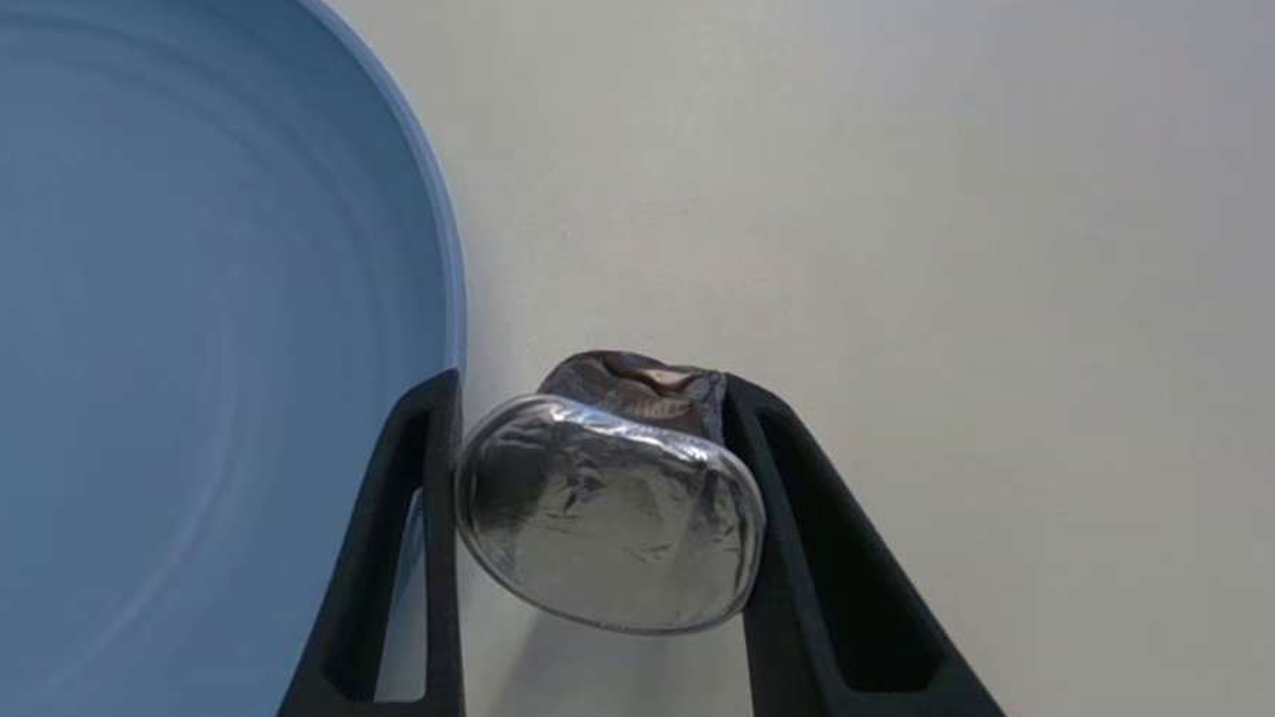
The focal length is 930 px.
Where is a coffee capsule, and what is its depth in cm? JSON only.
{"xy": [613, 530], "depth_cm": 10.1}
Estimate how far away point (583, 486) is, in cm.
10.0
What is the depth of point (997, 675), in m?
0.146
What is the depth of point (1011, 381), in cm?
16.7
